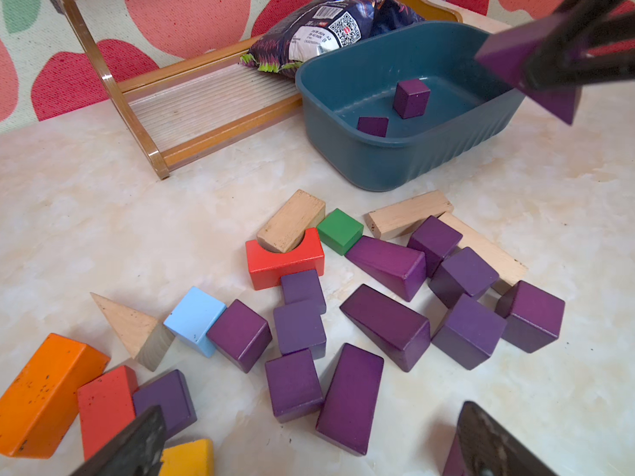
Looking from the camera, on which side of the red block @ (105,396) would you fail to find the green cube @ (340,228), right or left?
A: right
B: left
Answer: B: left
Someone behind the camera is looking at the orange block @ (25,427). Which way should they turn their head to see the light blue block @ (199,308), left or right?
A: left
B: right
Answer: B: right
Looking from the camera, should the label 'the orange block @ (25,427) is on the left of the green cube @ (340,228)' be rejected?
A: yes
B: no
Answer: B: no
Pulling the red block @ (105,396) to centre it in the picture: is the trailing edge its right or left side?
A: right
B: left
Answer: B: left
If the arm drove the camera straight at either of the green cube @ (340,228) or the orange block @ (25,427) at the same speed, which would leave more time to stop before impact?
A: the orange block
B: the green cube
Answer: B: the green cube
